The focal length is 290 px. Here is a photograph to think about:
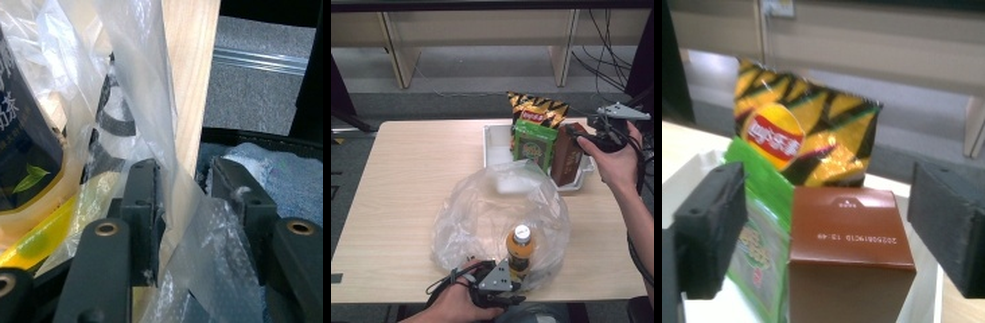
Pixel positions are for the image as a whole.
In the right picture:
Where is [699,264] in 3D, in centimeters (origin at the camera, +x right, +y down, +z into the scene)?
(-3.1, 2.5, 7.0)

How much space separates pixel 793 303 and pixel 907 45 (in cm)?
144.9

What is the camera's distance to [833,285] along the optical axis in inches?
4.98

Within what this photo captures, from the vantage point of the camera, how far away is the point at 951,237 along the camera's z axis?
0.270 ft

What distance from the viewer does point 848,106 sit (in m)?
0.20

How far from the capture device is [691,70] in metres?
2.33

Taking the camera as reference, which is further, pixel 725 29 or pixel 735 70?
pixel 735 70

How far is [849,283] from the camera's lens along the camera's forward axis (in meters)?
0.13

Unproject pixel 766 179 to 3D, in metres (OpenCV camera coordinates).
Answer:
(-0.045, 0.014, 0.224)

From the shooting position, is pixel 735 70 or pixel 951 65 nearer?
pixel 951 65

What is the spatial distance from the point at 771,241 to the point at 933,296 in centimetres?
13.3

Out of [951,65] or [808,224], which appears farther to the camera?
[951,65]

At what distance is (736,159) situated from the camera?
0.824 feet

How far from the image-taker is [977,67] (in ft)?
4.44

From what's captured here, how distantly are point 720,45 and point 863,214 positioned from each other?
1779 millimetres

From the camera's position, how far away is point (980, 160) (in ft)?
5.26

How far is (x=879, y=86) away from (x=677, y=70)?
1.47 metres
